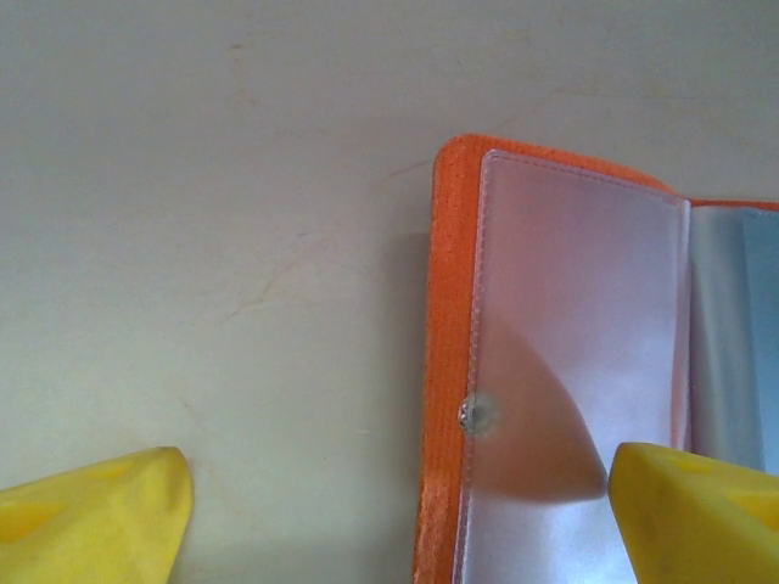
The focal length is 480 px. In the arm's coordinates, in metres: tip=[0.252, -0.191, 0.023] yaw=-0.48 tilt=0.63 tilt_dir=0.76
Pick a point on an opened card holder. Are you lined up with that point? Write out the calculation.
Opened card holder: at (572, 330)
Spot straight below the gripper: (388, 460)
Gap right in the image: about 0.040 m
Gap up in the image: about 0.027 m
Image right, in the arm's axes = (cos(yaw), sin(yaw)) = (cos(-0.48), sin(-0.48)) = (0.887, -0.462)
Image up, in the arm's axes = (-sin(yaw), cos(yaw)) = (0.462, 0.887)
Move = gap right * image right + gap up * image up = 0.040 * (0.887, -0.462) + 0.027 * (0.462, 0.887) = (0.048, 0.005) m
New position = tip + move = (0.252, -0.191) + (0.048, 0.005) = (0.300, -0.186) m
Distance to move = sqrt(0.048^2 + 0.005^2) = 0.048 m
Lined up (within 0.02 m)? 0.048 >= 0.02, so no
